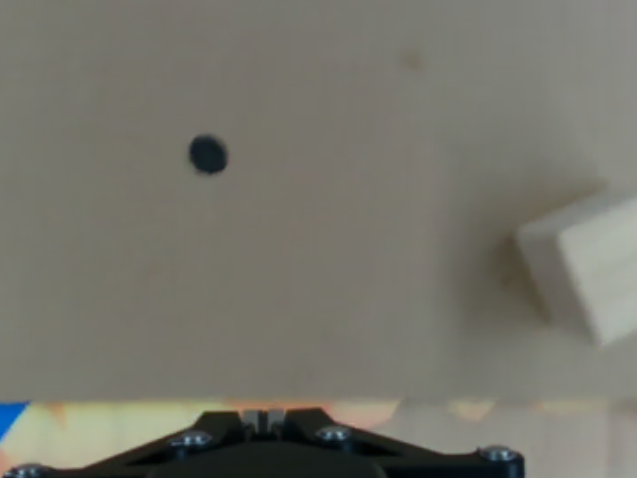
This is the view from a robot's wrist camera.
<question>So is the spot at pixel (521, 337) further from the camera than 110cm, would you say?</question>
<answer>no</answer>
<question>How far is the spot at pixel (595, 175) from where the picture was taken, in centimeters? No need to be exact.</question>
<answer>46cm</answer>
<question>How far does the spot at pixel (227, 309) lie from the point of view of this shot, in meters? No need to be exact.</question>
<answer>0.44m</answer>
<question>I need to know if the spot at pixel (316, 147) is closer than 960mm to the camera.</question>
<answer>yes</answer>
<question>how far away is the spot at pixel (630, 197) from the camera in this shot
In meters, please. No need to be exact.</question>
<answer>0.41m</answer>
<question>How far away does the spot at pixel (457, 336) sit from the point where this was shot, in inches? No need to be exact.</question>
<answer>18in</answer>
